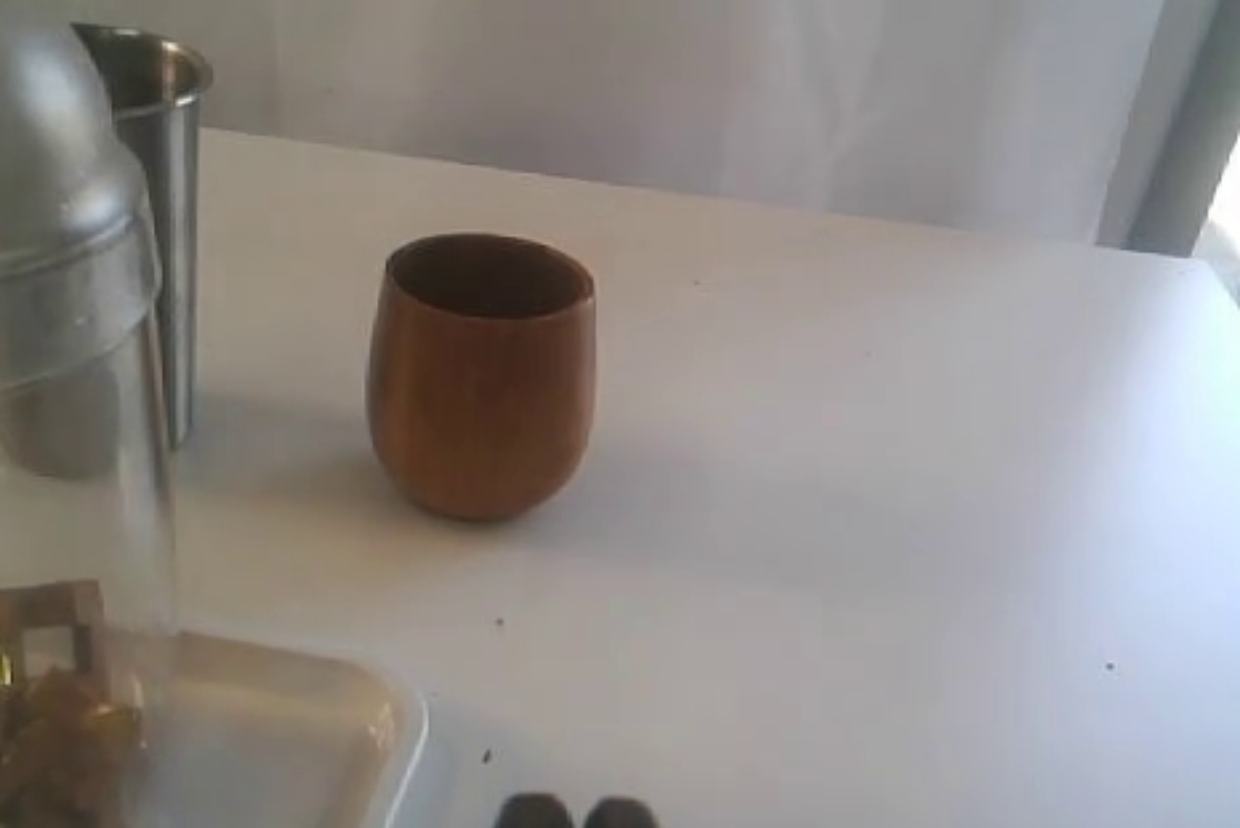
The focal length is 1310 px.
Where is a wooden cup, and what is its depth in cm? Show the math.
Location: (482, 374)
Edges: (480, 235), (480, 520)
Size in the image = 520 - 235 = 285 px
Actual size ≈ 9.4 cm
Depth = focal length × actual size / size in the image = 1310 × 9.4 / 285 = 43.2 cm
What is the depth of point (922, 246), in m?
0.695
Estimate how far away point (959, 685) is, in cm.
39.3
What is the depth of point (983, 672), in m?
0.400
